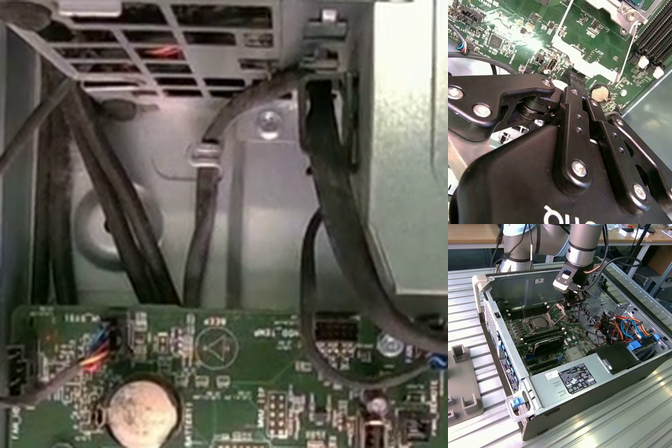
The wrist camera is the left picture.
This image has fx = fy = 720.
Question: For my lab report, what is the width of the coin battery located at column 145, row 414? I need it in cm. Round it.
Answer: The coin battery located at column 145, row 414: about 2 centimeters.

